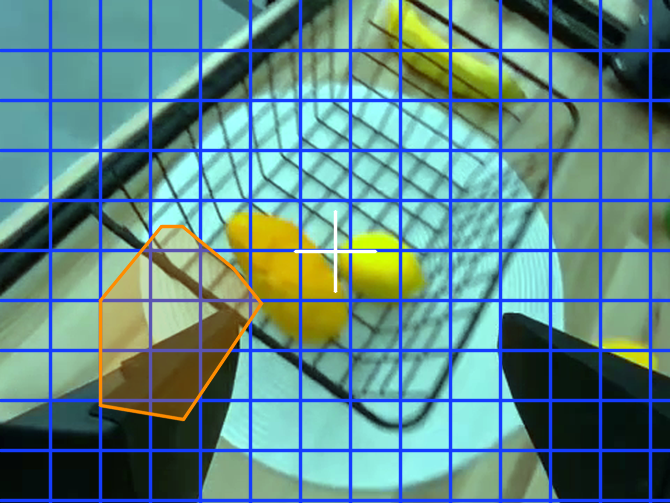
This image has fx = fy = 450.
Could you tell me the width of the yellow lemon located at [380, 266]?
around 5.4 centimeters

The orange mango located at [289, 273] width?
around 5.8 centimeters

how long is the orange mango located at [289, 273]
around 11.6 centimeters

